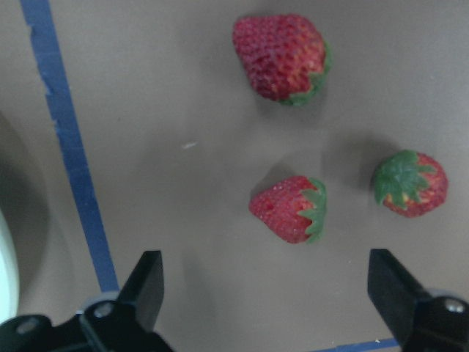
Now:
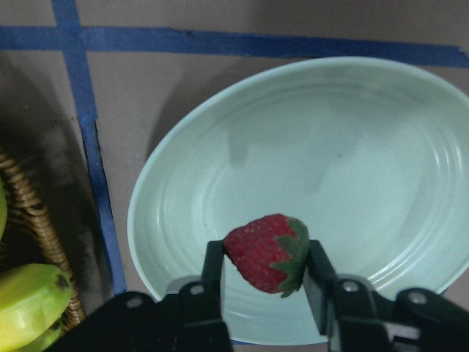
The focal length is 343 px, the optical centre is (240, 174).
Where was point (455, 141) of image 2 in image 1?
out of view
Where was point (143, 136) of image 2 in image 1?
out of view
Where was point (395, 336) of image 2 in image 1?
on the gripper
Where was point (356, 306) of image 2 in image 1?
on the gripper
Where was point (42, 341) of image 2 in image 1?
out of view
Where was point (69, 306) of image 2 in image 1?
out of view
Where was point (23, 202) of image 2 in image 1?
out of view
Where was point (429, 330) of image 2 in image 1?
on the gripper
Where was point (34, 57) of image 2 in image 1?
out of view
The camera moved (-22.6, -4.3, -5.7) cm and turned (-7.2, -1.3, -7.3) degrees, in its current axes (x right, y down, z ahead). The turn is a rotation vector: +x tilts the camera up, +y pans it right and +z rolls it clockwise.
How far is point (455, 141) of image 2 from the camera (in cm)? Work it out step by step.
Match in image 1: out of view, so can't triangulate
Depth by eye ~ 16.6 cm
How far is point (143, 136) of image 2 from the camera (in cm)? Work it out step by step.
Match in image 1: out of view, so can't triangulate
Depth by eye ~ 17.1 cm
